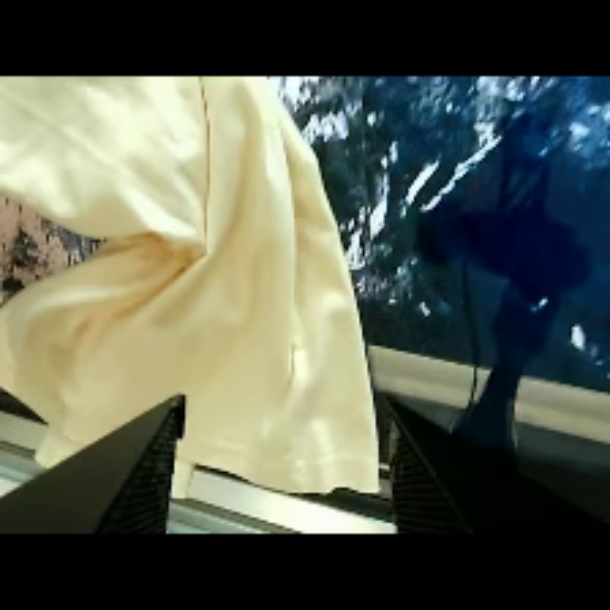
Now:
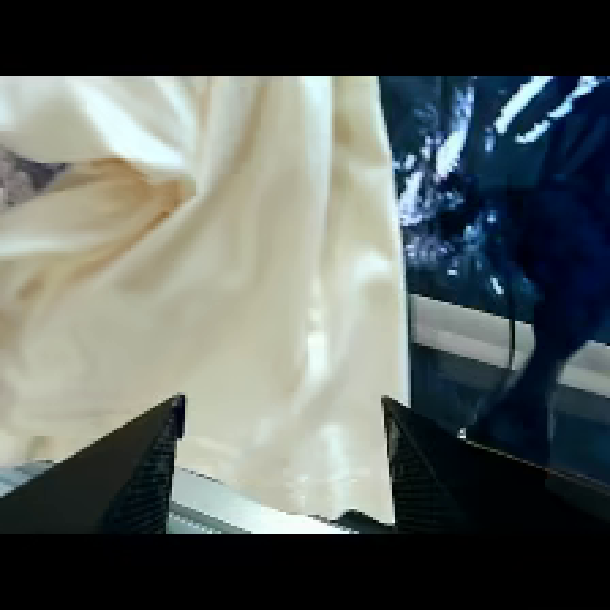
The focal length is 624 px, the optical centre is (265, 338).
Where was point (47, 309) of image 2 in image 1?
[95, 344]
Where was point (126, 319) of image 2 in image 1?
[155, 348]
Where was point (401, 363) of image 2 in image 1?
[362, 369]
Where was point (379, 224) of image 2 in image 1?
[338, 268]
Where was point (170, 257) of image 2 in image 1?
[187, 300]
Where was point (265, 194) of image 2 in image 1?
[254, 252]
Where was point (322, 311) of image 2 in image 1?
[301, 334]
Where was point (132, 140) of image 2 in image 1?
[159, 219]
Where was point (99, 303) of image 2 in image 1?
[135, 337]
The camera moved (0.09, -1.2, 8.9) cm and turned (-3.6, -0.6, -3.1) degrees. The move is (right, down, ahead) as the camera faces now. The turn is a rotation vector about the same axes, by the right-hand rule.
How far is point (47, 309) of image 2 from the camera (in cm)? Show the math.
In image 1: (95, 344)
Lens distortion: small
Without the rotation = (95, 344) rotated by (3.6, 0.6, 3.1) degrees = (103, 296)
Shift in x = 103 − 47 = 56 px
Pixels from centre = 103 − 265 = -162 px
Depth = (focal length × move right − pixels from centre × move ahead) / shift = (624 × 0.09 − (-162) × 8.9) / 56 = (56.16 − (-1441.8)) / 56 = 1497.96 / 56 = 26.7 cm
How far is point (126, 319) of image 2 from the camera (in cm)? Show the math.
In image 1: (155, 348)
Lens distortion: small
Without the rotation = (155, 348) rotated by (3.6, 0.6, 3.1) degrees = (162, 303)
Shift in x = 162 − 126 = 36 px
Pixels from centre = 162 − 265 = -103 px
Depth = (focal length × move right − pixels from centre × move ahead) / shift = (624 × 0.09 − (-103) × 8.9) / 36 = (56.16 − (-916.7)) / 36 = 972.86 / 36 = 27.0 cm
